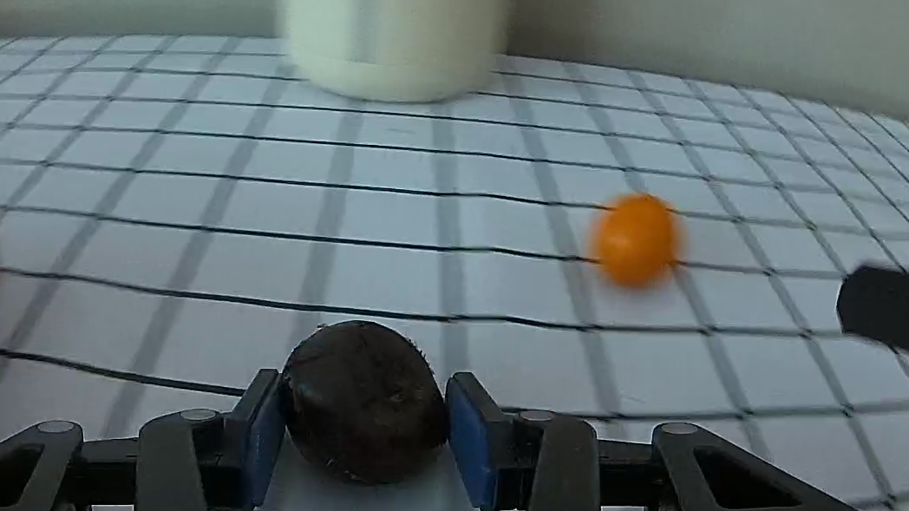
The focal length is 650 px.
Looking at the picture, what's the actual width of the dark fruit at x=360, y=397? Reply in plain English.
Edge to edge, the dark fruit at x=360, y=397 spans 0.03 meters.

